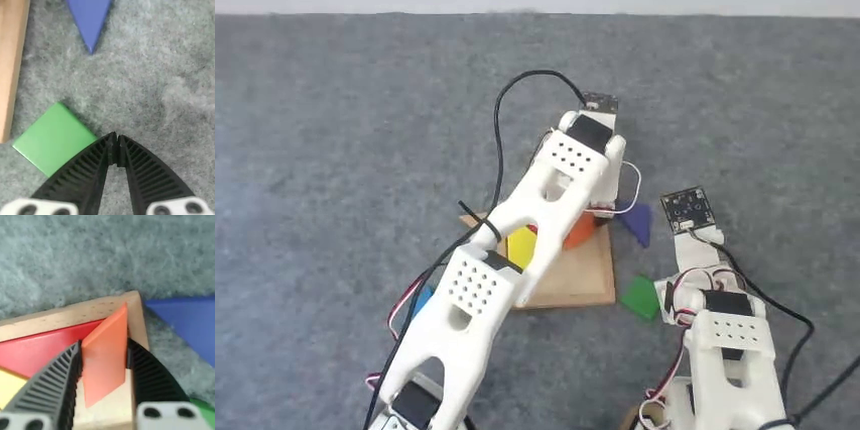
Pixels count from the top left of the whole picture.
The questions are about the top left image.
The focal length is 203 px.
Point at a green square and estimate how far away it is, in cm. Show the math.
Location: (52, 143)
Edges: (31, 162), (77, 119)
Apparent size = sqrt((77 - 31)^2 + (162 - 119)^2) = 63 px
True size ≈ 3.4 cm
Depth = focal length * true size / apparent size = 203 * 3.4 / 63 = 11.0 cm
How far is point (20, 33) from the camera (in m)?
0.11
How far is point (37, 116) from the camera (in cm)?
12.4
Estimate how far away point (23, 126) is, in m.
0.12
